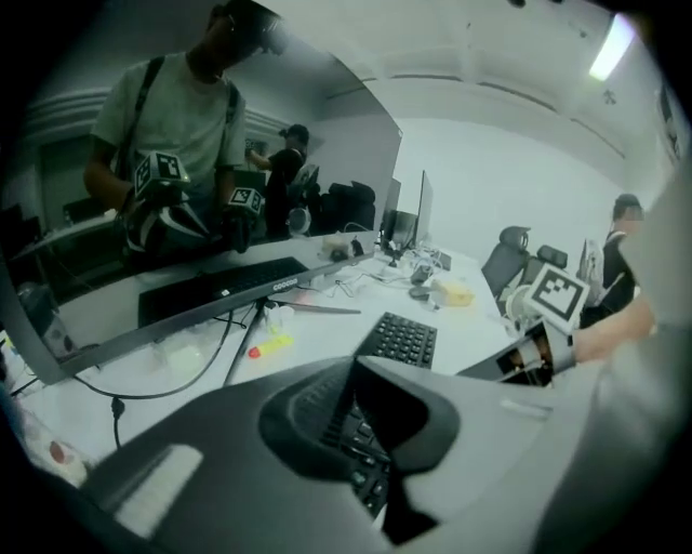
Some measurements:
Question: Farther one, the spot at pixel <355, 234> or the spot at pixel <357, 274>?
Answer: The spot at pixel <357, 274>.

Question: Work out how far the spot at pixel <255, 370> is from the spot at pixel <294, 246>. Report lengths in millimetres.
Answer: Roughly 198 millimeters.

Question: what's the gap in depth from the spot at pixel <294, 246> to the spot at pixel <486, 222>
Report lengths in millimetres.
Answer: Roughly 1180 millimeters.

